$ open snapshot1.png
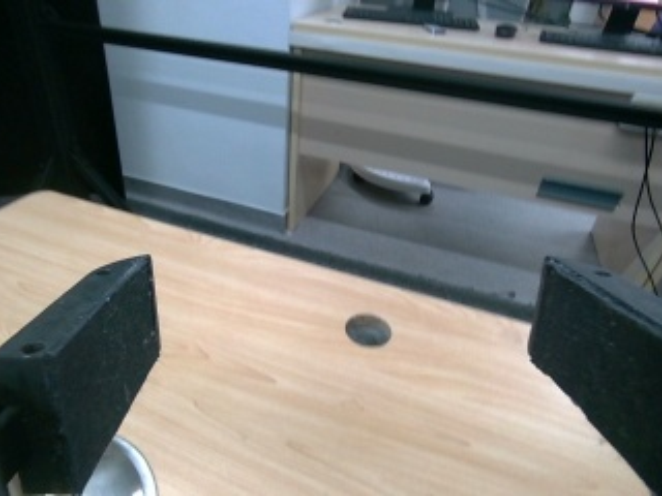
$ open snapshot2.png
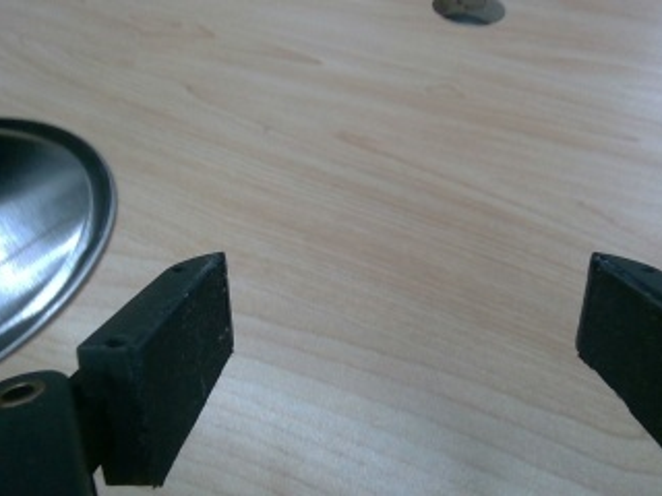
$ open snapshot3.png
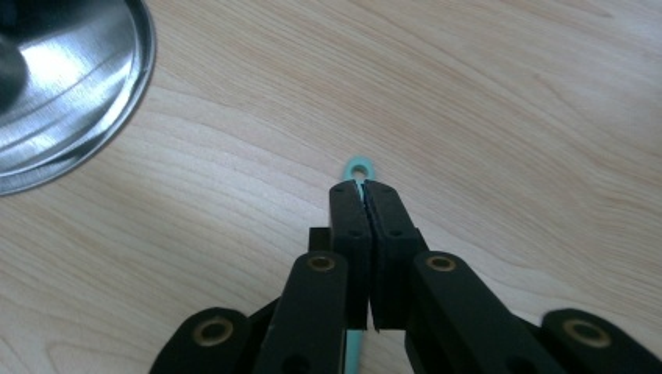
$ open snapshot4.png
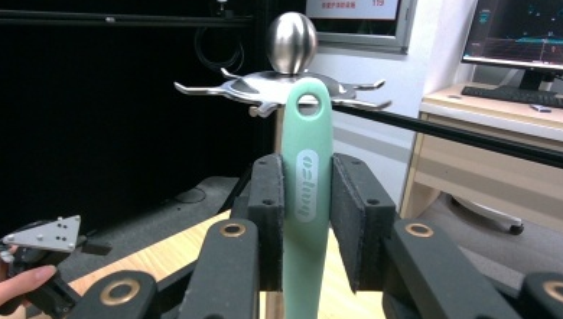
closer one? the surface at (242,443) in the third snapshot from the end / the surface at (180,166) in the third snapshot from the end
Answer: the surface at (242,443) in the third snapshot from the end
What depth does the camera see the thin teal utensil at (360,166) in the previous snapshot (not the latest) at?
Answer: 164mm
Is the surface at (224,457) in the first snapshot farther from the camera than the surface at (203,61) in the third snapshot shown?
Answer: yes
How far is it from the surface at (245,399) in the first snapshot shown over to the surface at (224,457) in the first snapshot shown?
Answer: 55mm
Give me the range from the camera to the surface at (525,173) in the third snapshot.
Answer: 164mm
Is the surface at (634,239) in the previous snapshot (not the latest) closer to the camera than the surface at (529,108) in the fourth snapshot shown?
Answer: yes
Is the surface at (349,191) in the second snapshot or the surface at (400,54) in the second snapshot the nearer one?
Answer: the surface at (349,191) in the second snapshot
